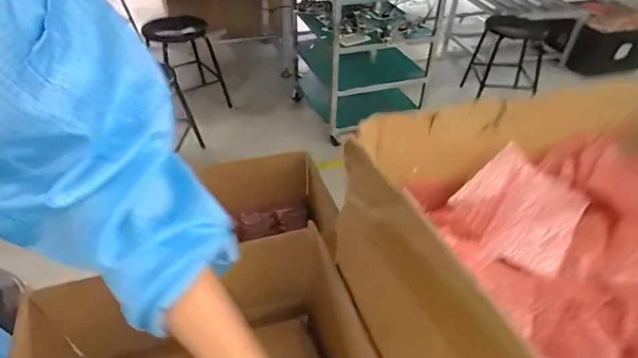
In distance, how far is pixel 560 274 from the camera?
51.7cm

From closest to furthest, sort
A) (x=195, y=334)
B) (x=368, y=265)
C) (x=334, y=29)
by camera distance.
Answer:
(x=195, y=334), (x=368, y=265), (x=334, y=29)

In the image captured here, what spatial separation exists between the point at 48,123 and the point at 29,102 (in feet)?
0.05

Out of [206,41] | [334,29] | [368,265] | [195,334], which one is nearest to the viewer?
[195,334]

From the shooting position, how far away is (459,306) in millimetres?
304

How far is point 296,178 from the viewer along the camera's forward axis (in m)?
1.52

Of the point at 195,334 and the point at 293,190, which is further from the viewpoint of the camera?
the point at 293,190

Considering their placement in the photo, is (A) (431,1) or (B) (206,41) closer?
(A) (431,1)

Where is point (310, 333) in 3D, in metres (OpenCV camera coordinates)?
(-0.014, 0.268, 0.735)

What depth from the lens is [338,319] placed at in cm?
62.1

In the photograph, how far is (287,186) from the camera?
5.019ft

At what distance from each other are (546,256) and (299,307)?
414 millimetres

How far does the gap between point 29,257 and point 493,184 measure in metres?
0.59

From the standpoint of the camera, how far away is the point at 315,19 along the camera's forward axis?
2.02 m

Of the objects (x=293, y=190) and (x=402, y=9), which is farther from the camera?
(x=402, y=9)

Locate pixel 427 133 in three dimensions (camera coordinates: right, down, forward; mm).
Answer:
(127, -53, 496)

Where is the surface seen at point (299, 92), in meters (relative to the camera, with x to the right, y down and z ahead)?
(-0.113, -0.514, 2.522)

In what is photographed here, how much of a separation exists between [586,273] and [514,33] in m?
1.83

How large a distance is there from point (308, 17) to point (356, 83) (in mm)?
399

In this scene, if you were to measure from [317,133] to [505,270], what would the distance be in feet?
5.98

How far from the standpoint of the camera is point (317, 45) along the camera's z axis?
6.356 ft

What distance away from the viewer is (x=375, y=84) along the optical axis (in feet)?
7.03

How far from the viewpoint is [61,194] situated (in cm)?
28.9
